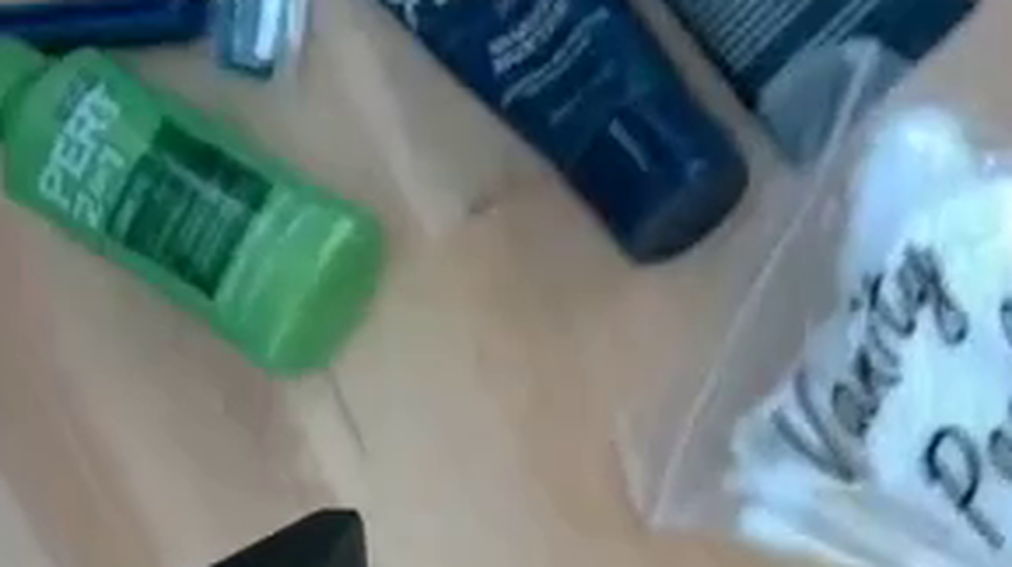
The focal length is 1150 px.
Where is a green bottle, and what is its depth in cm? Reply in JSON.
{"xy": [131, 169], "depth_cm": 22.5}
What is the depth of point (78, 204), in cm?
22.8
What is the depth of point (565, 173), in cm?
21.0
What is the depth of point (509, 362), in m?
0.236
